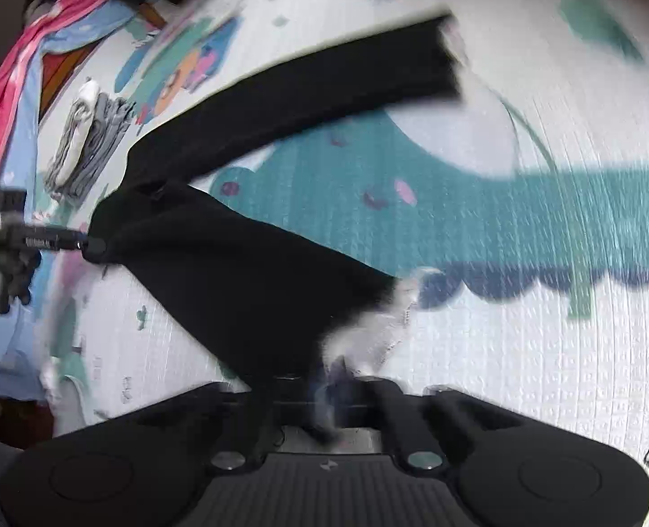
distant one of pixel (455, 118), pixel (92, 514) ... Pixel (455, 118)
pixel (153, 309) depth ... 0.28 m
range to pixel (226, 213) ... 0.24 m
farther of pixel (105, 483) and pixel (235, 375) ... Pixel (235, 375)
